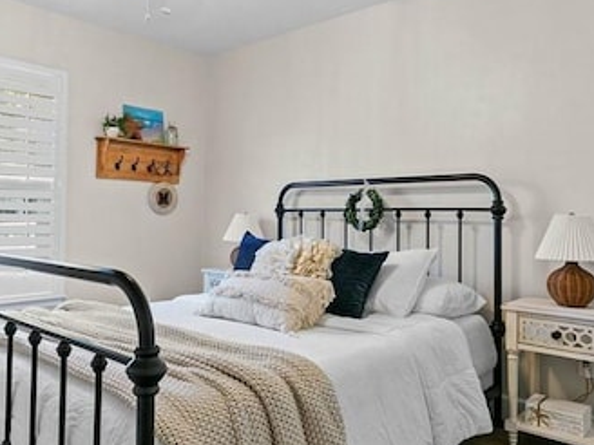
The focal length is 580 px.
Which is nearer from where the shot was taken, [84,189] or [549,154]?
[549,154]

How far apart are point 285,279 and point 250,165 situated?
6.21 ft

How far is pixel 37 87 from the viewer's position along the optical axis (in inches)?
150

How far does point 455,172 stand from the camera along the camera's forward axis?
337 cm

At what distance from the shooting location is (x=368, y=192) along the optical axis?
366 centimetres

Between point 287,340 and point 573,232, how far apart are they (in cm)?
137

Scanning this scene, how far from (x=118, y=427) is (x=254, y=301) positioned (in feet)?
3.91

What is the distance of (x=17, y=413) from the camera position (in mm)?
2033

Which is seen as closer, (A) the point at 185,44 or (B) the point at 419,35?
(B) the point at 419,35

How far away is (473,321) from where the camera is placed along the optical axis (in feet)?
9.84

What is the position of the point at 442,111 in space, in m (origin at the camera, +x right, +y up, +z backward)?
(0.86, 0.66, -3.43)

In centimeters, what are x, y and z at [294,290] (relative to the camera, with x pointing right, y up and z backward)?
(-1, -31, -270)

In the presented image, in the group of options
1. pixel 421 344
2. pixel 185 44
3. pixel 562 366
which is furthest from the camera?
pixel 185 44

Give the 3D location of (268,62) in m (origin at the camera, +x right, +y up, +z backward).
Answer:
(-0.22, 1.23, -4.40)

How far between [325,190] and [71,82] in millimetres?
1912

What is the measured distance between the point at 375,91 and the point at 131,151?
72.7 inches

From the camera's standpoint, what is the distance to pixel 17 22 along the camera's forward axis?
3.70 metres

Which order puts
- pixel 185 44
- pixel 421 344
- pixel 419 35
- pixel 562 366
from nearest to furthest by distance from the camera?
pixel 421 344, pixel 562 366, pixel 419 35, pixel 185 44

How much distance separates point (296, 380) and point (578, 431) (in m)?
1.51

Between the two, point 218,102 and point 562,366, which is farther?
point 218,102

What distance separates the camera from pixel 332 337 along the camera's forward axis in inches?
96.7

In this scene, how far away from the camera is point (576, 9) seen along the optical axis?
2.94 meters

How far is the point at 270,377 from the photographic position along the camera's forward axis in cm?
180
